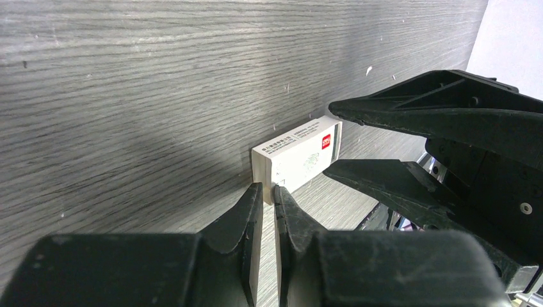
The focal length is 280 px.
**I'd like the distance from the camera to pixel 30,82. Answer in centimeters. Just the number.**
7.1

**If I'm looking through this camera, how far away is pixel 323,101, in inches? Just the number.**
7.3

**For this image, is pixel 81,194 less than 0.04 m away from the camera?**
Nope

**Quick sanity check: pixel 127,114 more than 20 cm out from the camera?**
Nope

